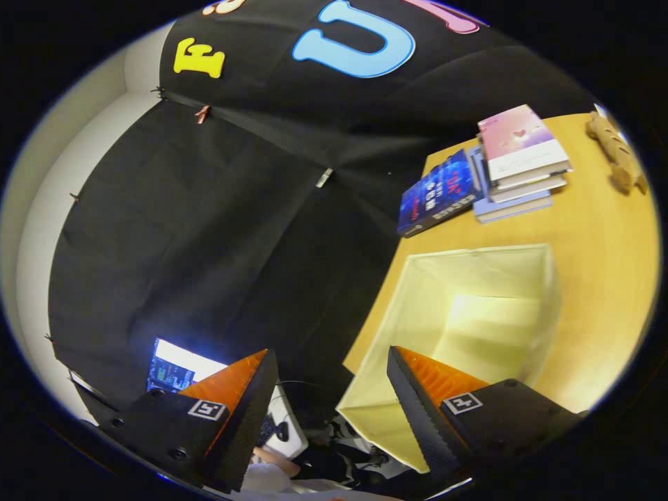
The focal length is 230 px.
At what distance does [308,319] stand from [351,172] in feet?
2.539

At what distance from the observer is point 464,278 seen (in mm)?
276

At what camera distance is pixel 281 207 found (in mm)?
942

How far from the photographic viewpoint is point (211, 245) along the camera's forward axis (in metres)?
0.829

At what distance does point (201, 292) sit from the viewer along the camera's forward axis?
2.577ft

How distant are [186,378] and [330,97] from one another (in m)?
1.321

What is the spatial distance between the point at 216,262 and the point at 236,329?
31.7cm

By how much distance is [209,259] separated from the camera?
81.9cm

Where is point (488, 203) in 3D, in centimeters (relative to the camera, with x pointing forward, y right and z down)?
(36.1, 29.9, -10.8)

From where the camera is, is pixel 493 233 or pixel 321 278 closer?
pixel 493 233

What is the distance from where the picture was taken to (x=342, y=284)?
959 mm

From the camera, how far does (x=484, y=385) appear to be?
6.7 cm

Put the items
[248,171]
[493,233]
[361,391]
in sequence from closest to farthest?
[361,391] < [493,233] < [248,171]

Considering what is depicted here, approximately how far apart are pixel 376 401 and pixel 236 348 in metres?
0.712

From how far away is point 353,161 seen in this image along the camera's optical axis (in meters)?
0.964

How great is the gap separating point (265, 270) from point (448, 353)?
744 millimetres

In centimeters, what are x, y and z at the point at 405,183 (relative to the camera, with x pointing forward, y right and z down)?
(97.9, 32.8, -35.8)

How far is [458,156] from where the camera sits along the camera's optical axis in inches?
18.14

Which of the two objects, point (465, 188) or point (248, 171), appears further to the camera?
point (248, 171)

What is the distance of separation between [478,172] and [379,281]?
71.5 cm

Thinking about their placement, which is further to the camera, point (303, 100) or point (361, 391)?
point (303, 100)

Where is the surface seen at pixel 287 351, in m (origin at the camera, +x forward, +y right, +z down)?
(0.842, -0.194, 0.477)

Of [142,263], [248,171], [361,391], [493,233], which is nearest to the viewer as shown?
[361,391]
